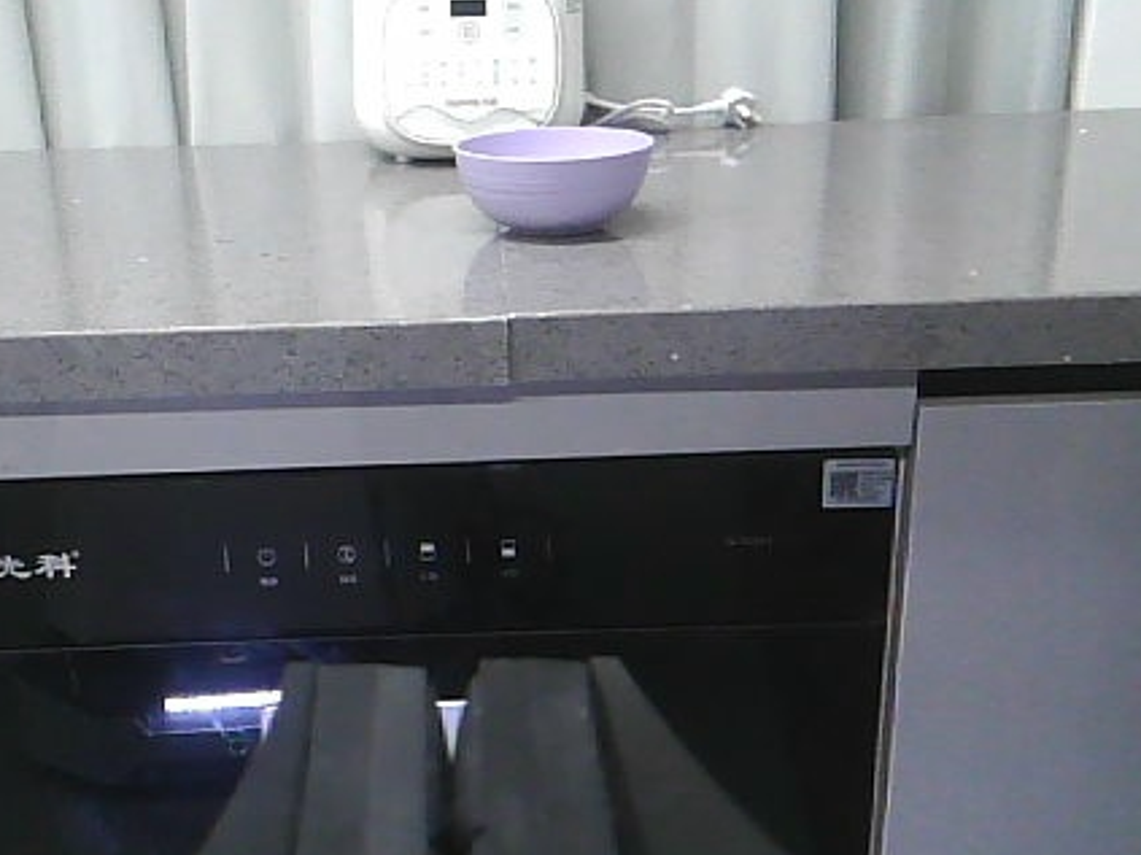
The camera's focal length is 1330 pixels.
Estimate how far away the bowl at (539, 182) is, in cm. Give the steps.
Actual size ≈ 11.8 cm
Endpoints: (462, 182), (643, 182)
Size in pixels = 643 - 462 = 181 px
Depth = focal length · actual size / size in pixels = 1330 · 11.8 / 181 = 86.7 cm
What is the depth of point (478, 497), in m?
0.774
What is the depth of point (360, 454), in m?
0.762
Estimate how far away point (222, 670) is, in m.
0.810
